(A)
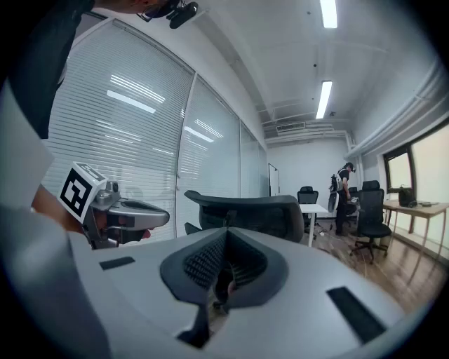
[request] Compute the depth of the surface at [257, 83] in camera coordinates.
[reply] ~202.5 cm
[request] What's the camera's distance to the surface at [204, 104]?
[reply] ~115.6 cm
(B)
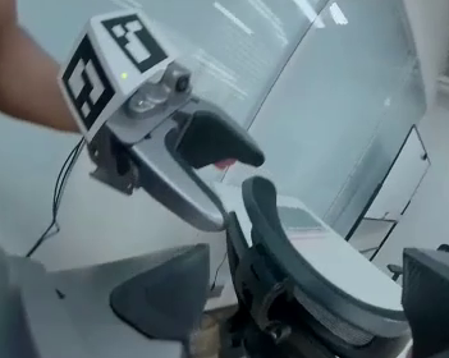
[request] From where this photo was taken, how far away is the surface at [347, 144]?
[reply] ~112.2 cm
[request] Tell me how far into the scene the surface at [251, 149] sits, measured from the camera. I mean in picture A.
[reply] ~235.0 cm
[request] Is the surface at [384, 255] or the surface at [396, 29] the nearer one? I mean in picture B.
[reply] the surface at [396, 29]
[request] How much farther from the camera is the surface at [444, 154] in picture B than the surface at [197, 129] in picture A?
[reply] 27.8 cm
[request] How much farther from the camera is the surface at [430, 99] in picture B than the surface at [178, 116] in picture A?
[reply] 49.7 cm
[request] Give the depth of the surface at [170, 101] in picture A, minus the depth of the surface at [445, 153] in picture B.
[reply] -54.8 cm
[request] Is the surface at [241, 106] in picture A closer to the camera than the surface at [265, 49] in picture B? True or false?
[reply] false
